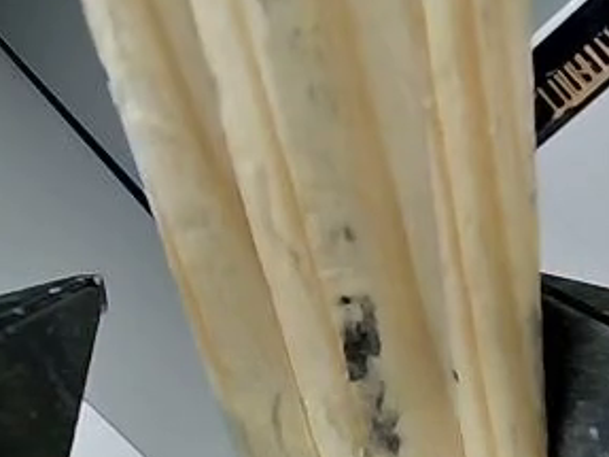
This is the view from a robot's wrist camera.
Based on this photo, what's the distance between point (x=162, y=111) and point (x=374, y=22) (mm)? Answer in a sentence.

I'd say 23 millimeters.

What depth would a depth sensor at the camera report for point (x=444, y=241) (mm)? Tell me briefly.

Somewhere near 69 millimeters.

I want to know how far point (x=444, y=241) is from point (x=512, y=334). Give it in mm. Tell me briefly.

Somewhere around 15 millimeters.

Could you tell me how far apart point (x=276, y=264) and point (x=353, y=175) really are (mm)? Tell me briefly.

Around 12 millimeters.

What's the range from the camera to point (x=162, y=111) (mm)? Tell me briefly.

68 millimeters or so.

